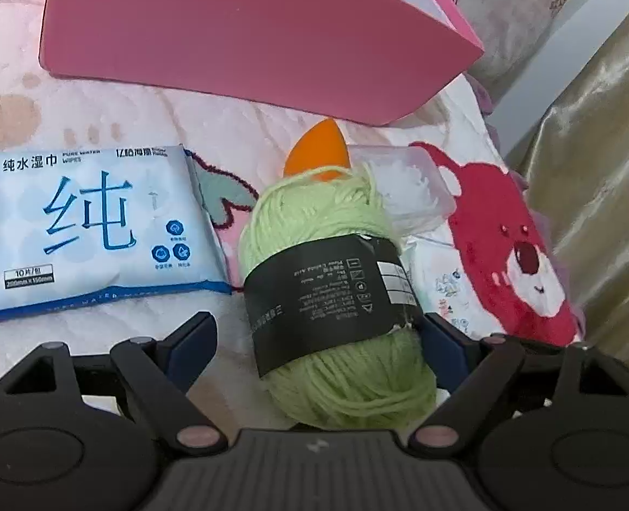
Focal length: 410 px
### Please report the distance between the lens and pixel <220, 137>. Give it in centimetres. Return JSON.
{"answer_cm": 21.2}

### Would you say pixel <450, 491> or pixel <392, 403> is farther from the camera? Return JSON.
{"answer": "pixel <392, 403>"}

### does pixel <168, 219> exceed 30cm in distance from the camera
Return JSON.
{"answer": false}

### Checking: how far is pixel <544, 325> from my camera right now in centimetres? Return JSON.
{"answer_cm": 31.4}

